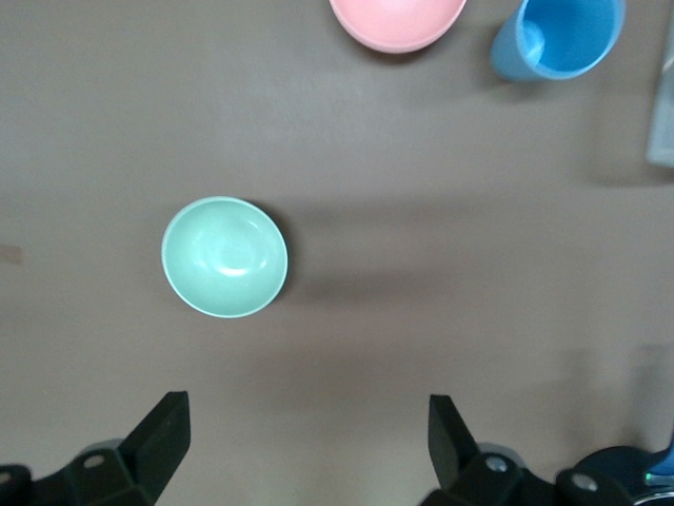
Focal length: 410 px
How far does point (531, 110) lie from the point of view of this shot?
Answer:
about 44.6 centimetres
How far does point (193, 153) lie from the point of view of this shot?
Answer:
about 46.3 centimetres
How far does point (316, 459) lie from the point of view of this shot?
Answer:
about 56.7 centimetres
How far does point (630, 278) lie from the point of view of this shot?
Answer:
about 49.3 centimetres
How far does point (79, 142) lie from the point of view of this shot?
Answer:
about 46.0 centimetres
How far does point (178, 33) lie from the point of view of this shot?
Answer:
about 43.0 centimetres
